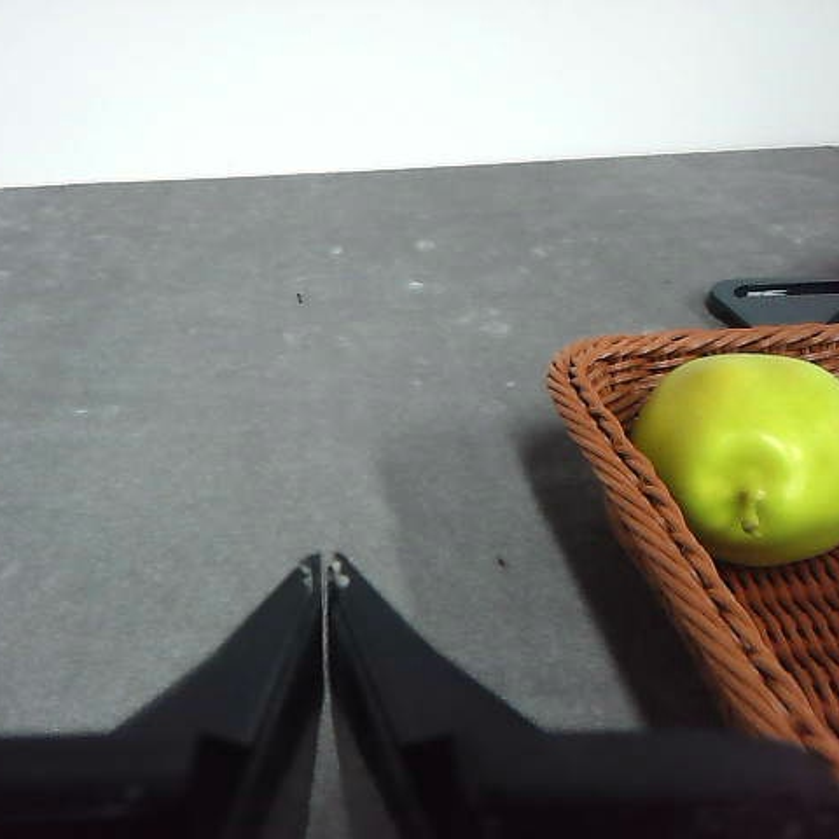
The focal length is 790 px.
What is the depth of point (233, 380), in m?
0.423
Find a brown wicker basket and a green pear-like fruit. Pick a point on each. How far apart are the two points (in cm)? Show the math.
Brown wicker basket: pixel (626, 474), depth ≈ 24.1 cm
Green pear-like fruit: pixel (752, 455), depth ≈ 23.5 cm
Difference in the image plane ≈ 3.5 cm
Depth difference = 24.1 − 23.5 = 0.6 cm
Straight-line distance = √(difference in the image plane² + depth difference²) = √(3.5² + 0.6²) = 3.6 cm
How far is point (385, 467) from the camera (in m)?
0.354
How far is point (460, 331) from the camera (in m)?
0.463
